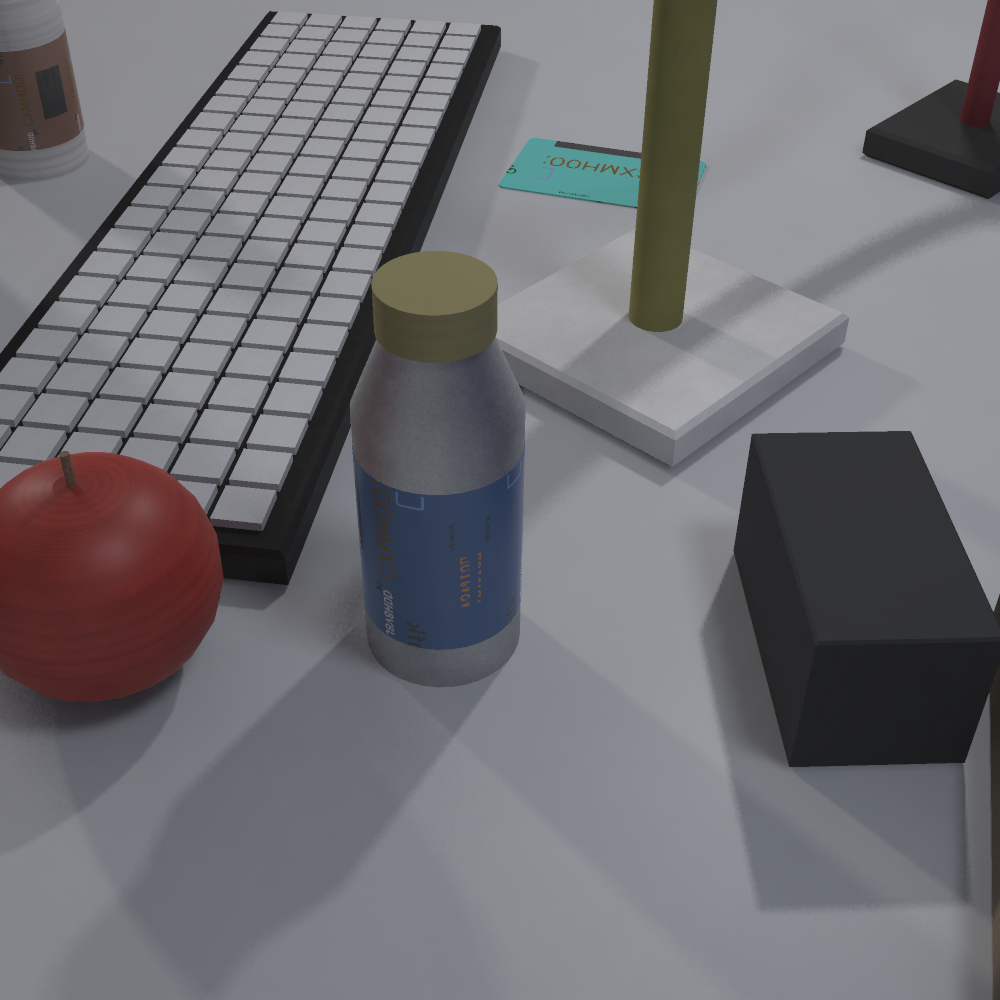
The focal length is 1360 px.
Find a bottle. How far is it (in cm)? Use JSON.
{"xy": [439, 474], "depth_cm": 33.2}
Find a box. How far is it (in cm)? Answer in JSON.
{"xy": [862, 601], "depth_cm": 34.1}
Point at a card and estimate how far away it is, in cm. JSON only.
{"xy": [578, 172], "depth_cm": 62.7}
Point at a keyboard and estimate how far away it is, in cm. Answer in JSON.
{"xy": [251, 274], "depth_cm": 52.1}
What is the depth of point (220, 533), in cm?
40.9
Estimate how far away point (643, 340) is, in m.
0.491
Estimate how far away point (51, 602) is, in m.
0.335
